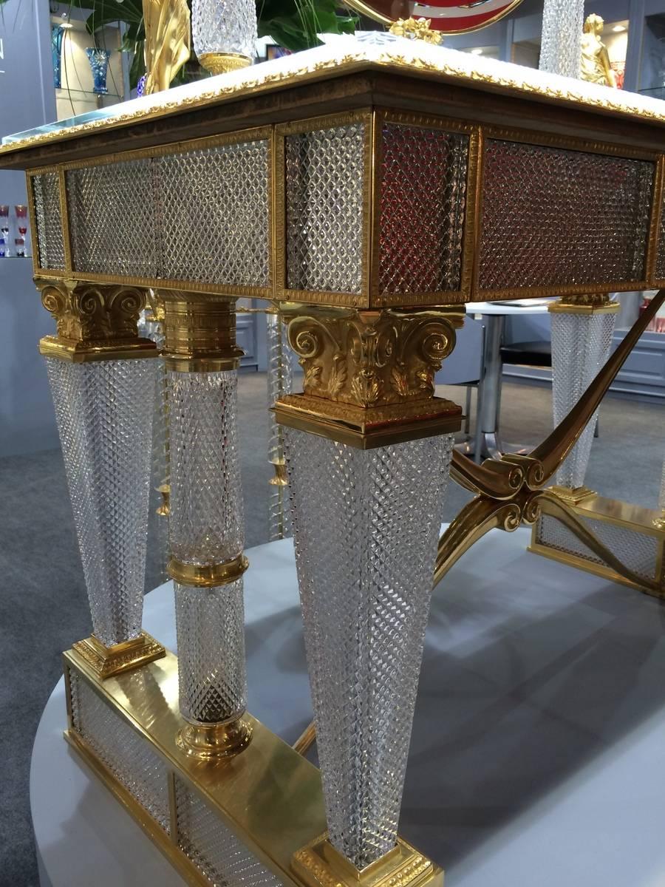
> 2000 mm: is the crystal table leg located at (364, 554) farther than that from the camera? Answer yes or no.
no
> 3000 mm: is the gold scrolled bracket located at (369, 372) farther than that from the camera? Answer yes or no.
no
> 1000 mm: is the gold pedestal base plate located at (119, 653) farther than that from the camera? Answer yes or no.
yes
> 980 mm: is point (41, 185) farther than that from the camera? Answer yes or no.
yes
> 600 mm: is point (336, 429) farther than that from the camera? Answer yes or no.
yes
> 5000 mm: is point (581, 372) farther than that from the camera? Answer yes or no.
no
